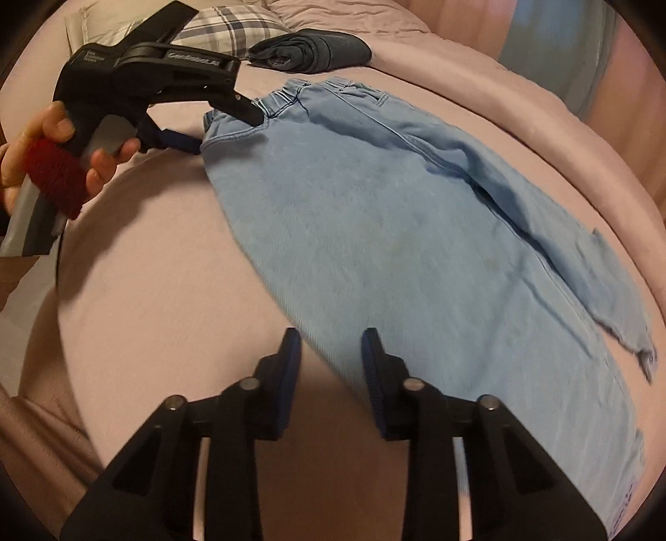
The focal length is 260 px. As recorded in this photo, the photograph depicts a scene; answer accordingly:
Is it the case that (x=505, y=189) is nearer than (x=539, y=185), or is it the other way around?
(x=505, y=189)

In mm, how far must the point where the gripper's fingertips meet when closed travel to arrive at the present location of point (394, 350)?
32

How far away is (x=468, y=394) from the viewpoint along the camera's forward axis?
4.60 inches

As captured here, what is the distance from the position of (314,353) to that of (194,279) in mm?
88

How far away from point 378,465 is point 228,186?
0.681ft

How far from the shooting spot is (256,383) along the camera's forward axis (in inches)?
3.06

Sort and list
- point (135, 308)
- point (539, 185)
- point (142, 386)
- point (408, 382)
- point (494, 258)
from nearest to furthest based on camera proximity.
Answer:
point (408, 382) < point (142, 386) < point (135, 308) < point (494, 258) < point (539, 185)

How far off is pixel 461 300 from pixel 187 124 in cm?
35.9

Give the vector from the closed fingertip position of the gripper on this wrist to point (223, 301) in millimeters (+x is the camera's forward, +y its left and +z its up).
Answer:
(12, 65, 20)

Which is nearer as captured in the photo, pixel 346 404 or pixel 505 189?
pixel 346 404

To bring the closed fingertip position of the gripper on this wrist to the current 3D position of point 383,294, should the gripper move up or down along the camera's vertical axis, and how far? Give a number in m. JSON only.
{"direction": "up", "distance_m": 0.024}

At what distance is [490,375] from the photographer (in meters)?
0.123

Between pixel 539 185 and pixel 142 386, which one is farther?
pixel 539 185

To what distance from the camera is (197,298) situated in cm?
14.0

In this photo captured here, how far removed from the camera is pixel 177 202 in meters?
0.182

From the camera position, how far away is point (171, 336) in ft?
0.413

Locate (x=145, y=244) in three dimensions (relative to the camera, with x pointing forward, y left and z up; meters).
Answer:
(0.159, 0.142, 0.021)

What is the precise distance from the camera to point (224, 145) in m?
0.198

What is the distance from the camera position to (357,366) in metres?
0.124

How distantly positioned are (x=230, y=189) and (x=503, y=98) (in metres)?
0.444

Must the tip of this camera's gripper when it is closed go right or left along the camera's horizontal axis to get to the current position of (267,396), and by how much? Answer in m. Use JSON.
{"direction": "left", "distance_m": 0.022}

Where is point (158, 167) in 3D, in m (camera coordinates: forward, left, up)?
(0.207, 0.180, 0.109)

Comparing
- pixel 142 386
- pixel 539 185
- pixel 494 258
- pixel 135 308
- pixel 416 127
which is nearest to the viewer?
pixel 142 386

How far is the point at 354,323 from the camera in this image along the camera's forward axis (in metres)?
0.137

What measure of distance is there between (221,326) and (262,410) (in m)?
0.075

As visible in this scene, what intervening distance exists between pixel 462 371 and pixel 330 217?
0.416ft

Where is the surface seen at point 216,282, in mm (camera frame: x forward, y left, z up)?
(148, 72, -6)
